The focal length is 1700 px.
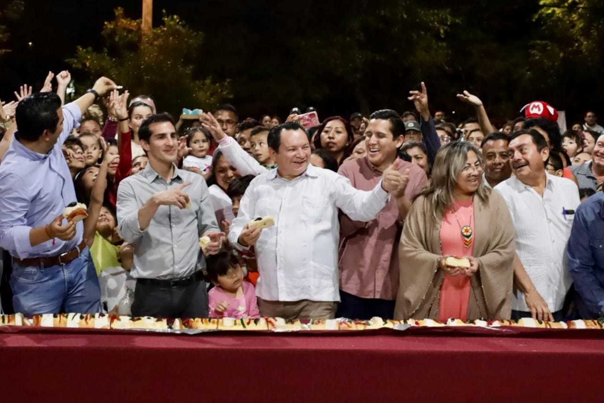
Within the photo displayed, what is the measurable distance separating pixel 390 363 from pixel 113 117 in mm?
6539

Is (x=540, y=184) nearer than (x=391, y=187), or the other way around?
(x=391, y=187)

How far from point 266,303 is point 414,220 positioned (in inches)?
38.8

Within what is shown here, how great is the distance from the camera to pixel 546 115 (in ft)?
54.3

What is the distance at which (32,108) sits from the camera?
8.67 m

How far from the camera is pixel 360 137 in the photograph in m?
13.6

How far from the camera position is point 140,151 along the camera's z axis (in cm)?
1365

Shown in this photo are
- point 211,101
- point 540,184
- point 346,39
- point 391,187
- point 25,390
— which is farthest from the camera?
point 346,39

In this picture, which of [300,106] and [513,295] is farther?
[300,106]

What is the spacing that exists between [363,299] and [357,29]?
27185mm

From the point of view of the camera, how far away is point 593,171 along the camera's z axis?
1384cm

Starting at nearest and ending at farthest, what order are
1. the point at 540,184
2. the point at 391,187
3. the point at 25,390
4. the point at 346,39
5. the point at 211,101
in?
1. the point at 25,390
2. the point at 391,187
3. the point at 540,184
4. the point at 211,101
5. the point at 346,39

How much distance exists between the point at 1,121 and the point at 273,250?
489cm

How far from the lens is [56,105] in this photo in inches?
346

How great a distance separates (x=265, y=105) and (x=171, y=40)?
10.9 meters

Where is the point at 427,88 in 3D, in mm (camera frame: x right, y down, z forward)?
(2990, -2703, 40531)

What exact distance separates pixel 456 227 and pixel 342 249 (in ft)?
3.40

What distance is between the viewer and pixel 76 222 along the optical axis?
8594mm

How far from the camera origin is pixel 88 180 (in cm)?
1148

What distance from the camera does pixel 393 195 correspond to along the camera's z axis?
957 cm

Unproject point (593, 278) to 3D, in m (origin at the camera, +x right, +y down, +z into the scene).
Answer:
(1.62, 0.42, 9.42)

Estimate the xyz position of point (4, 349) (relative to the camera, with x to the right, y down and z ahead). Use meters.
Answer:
(-1.18, 0.59, 6.74)

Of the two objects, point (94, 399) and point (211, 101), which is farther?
point (211, 101)
